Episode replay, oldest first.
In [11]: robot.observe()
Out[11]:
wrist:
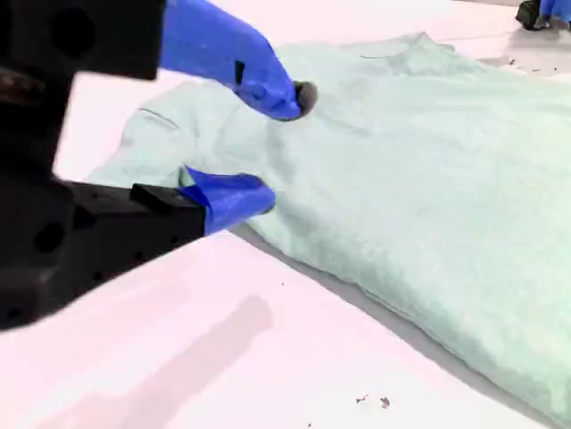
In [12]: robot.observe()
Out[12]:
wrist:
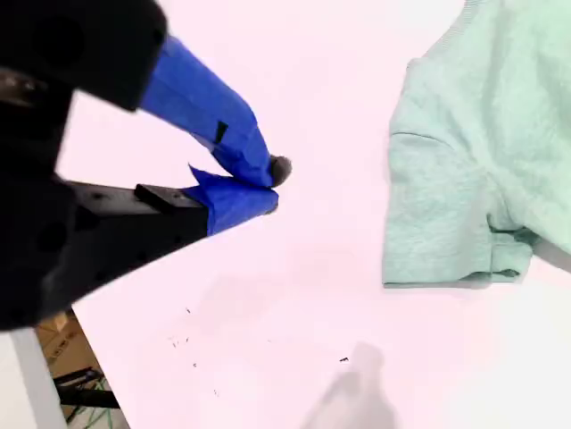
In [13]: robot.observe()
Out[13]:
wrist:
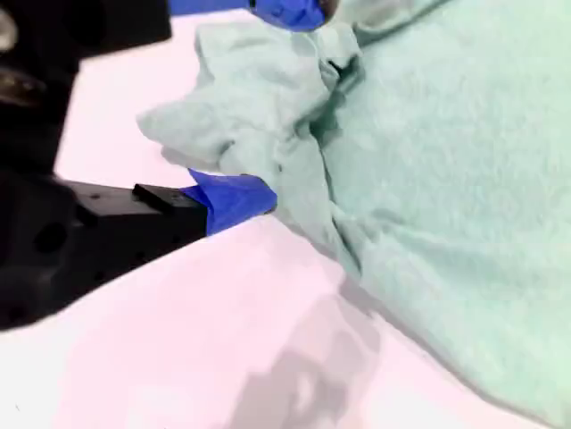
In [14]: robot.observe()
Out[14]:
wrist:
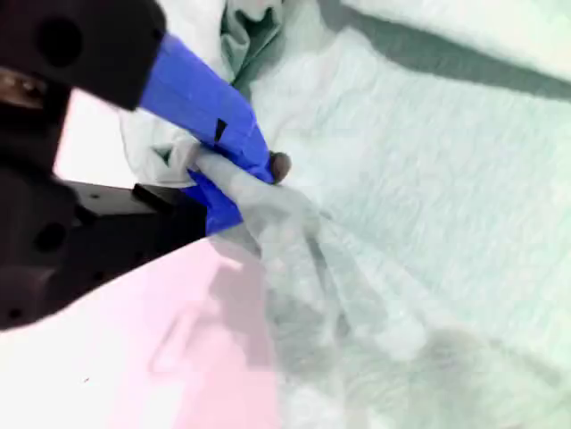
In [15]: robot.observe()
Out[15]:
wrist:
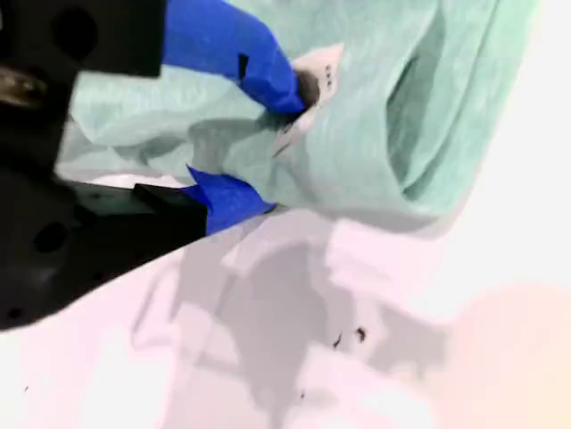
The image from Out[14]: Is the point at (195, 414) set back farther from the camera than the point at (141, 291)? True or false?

false

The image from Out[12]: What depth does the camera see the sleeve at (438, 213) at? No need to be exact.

0.18 m

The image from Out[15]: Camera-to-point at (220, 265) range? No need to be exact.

0.12 m

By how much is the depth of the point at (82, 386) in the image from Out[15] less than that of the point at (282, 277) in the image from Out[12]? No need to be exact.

0.07 m

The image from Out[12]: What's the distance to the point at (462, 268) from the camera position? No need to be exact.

0.17 m

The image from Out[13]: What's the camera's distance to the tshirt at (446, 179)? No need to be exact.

0.14 m

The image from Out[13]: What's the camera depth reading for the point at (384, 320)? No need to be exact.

0.14 m

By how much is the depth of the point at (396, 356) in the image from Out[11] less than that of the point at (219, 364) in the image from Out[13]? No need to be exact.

0.05 m

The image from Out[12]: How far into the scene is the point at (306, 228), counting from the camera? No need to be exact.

0.23 m

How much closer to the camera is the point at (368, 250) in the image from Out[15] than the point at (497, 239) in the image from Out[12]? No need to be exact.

0.07 m

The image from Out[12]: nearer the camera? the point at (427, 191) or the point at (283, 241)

the point at (427, 191)

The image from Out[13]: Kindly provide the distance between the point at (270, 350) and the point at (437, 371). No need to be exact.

0.07 m

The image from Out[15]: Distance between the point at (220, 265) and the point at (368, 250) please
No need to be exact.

0.05 m

